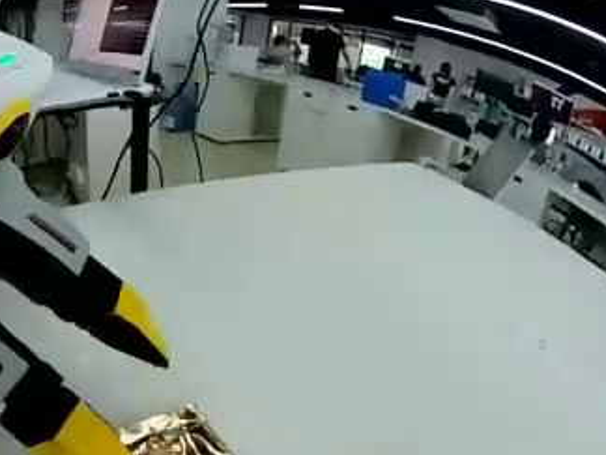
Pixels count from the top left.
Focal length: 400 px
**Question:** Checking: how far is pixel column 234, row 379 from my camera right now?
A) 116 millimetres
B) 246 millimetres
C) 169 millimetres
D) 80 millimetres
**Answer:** B) 246 millimetres

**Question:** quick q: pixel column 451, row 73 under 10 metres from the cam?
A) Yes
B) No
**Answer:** A) Yes

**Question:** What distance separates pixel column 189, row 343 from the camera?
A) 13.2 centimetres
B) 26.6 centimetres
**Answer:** B) 26.6 centimetres

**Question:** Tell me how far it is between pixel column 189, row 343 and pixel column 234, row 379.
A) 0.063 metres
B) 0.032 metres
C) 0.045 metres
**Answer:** C) 0.045 metres

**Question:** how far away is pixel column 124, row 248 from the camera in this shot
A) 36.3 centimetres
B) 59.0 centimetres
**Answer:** A) 36.3 centimetres

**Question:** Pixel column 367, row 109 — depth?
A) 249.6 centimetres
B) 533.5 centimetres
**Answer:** A) 249.6 centimetres

